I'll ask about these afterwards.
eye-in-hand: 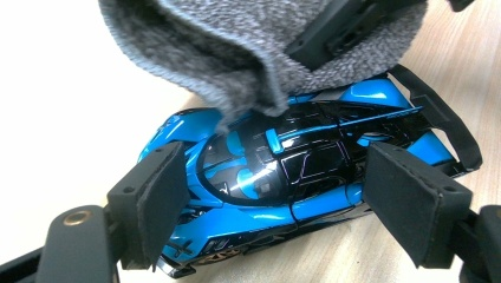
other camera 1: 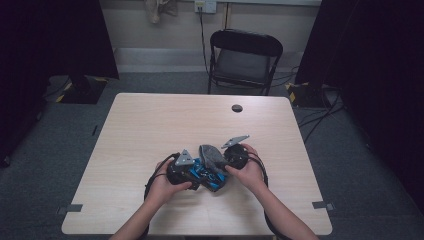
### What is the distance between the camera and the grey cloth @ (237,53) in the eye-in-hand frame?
About 10 centimeters.

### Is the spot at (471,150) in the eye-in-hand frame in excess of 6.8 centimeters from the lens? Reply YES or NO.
YES.

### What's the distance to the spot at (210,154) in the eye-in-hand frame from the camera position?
About 11 centimeters.

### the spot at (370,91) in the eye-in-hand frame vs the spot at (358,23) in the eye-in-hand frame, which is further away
The spot at (370,91) in the eye-in-hand frame.

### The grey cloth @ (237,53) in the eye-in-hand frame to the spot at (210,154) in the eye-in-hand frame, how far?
About 4 centimeters.

